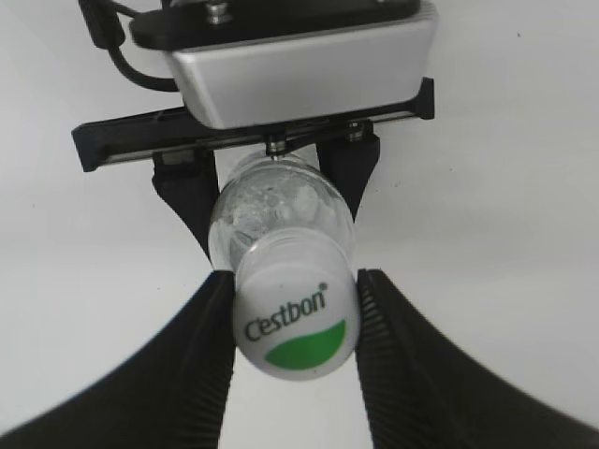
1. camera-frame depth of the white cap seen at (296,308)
9.7 cm
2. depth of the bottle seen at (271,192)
16.4 cm
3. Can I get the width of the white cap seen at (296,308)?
2.7 cm
